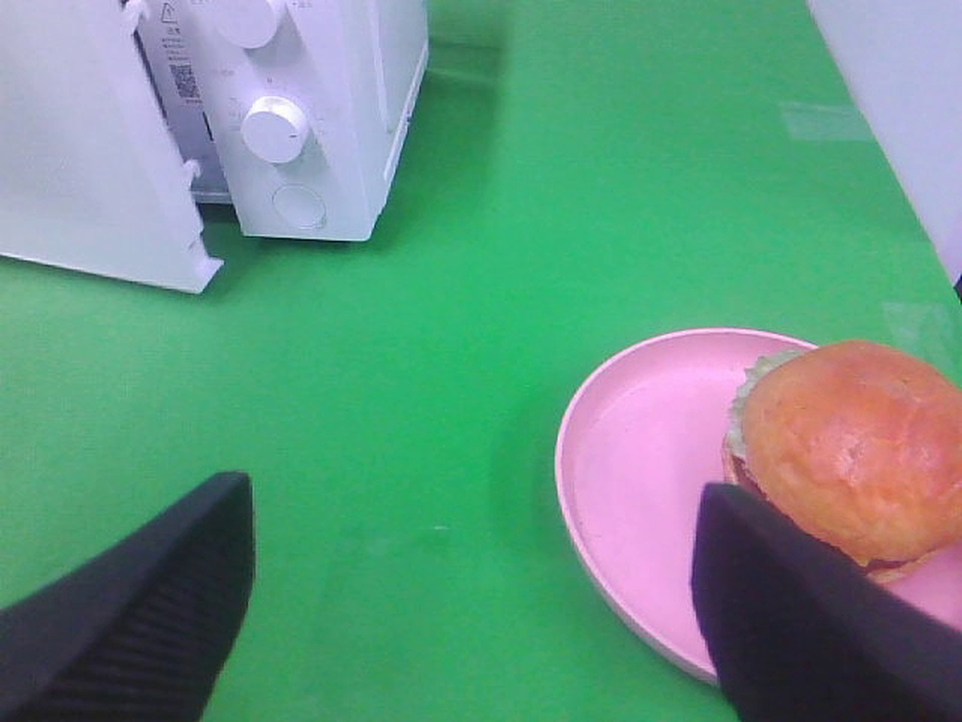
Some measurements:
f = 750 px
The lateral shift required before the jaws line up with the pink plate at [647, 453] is 3.8 inches right.
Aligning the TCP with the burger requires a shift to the right.
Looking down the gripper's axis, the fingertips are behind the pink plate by 10.2 inches.
